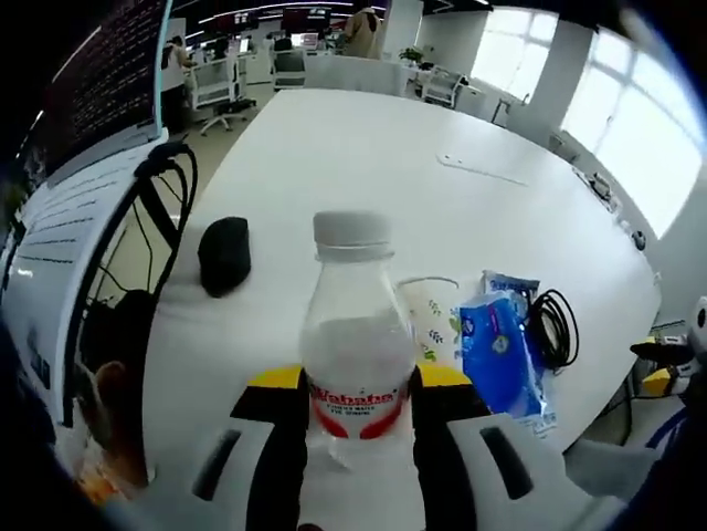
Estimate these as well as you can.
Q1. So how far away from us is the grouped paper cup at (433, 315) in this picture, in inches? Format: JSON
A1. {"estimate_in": 6.6}

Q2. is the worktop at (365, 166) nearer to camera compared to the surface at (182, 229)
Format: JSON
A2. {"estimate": false}

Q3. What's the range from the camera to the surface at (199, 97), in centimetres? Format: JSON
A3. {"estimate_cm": 162.4}

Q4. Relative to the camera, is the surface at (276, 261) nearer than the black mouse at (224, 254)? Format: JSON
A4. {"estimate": false}

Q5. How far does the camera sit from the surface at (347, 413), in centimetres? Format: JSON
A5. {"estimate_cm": 8.6}

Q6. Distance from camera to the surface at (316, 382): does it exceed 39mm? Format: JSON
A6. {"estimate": true}

